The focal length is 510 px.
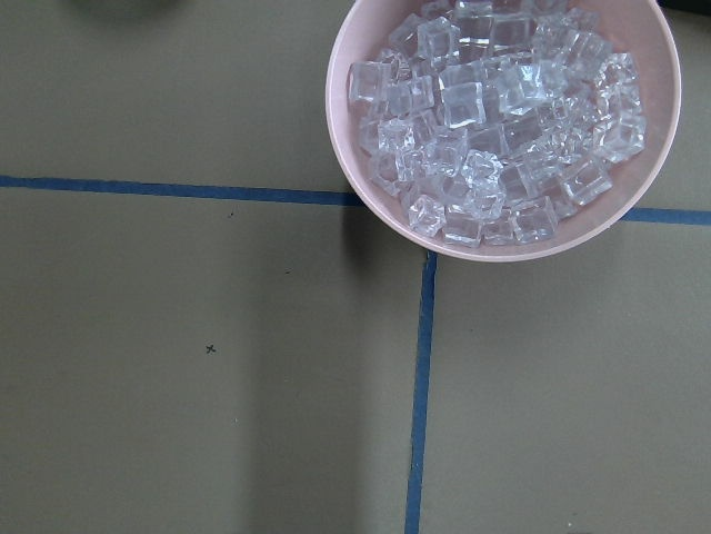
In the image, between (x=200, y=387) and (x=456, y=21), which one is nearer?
(x=456, y=21)

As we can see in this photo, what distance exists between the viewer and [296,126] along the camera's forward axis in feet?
1.351

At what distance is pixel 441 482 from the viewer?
38.4 cm

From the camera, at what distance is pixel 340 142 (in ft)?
1.035

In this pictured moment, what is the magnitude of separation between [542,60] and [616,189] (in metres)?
0.093

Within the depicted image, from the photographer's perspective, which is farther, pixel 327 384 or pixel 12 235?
pixel 12 235

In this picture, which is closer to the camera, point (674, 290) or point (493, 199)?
point (493, 199)

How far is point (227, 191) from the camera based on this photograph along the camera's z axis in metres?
0.415

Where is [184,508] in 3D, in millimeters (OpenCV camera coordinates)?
(-135, 191, 403)

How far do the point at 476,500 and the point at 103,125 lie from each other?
42.1 cm

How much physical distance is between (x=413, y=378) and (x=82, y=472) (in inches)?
10.92

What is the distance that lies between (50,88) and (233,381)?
0.964 feet

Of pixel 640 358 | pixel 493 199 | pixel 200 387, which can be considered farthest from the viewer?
pixel 200 387

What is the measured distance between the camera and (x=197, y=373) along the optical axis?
40.9 cm

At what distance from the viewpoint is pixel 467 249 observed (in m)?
0.324

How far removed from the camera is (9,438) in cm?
42.1

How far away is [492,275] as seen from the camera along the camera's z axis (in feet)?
1.277

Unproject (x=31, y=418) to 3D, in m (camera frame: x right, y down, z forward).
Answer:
(-0.267, 0.126, 0.420)

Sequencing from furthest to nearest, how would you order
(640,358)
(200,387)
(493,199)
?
(200,387), (640,358), (493,199)

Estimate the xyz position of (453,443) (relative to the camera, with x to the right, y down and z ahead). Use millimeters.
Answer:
(73, 133, 385)

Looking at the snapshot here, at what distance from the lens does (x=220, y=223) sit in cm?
41.4

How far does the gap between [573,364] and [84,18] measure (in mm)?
488

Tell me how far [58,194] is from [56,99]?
81 millimetres
